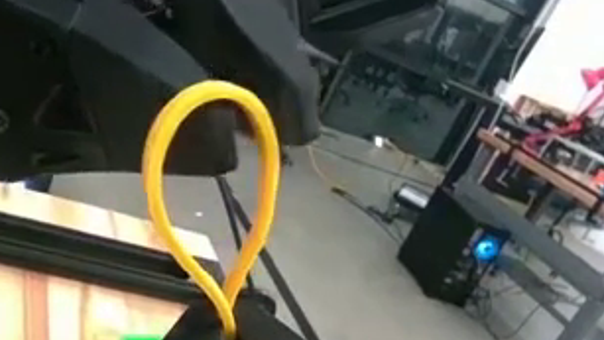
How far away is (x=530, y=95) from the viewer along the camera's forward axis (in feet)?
15.985

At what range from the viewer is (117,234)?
2.421 feet

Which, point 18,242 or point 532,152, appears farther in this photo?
point 532,152

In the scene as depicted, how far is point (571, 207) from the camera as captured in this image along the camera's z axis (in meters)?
3.702

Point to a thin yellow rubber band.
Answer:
(215, 191)

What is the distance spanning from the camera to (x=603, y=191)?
3.312 m

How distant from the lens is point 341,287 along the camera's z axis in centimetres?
313.2

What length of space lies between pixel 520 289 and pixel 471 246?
360 millimetres

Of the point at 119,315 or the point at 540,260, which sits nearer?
the point at 119,315

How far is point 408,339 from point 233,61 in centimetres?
297.7

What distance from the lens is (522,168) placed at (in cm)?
381.0

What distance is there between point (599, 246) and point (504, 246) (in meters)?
0.464

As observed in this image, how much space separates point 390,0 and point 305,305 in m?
2.675

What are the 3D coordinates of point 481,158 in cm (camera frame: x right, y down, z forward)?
(99.3, -5.7, 394.8)

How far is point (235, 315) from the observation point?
0.096m

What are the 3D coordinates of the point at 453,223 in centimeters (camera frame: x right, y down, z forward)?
(78.7, 29.3, 363.9)

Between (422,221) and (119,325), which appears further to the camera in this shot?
(422,221)

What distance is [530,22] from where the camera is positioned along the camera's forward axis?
17.609 feet
